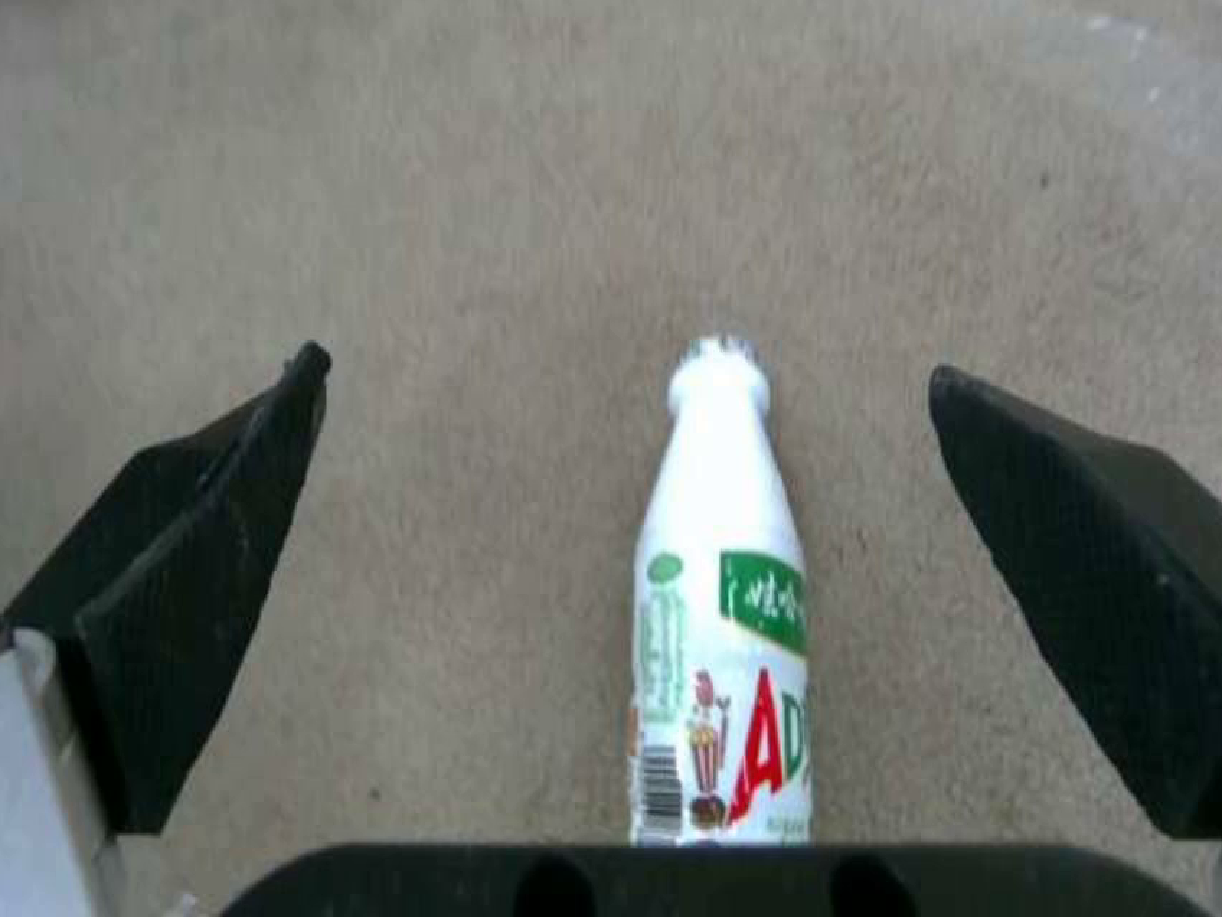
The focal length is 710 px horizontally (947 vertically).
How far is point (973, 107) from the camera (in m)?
0.279
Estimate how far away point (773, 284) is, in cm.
25.9
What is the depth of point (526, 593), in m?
0.228
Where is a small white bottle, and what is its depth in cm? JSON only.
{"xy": [724, 630], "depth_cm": 18.8}
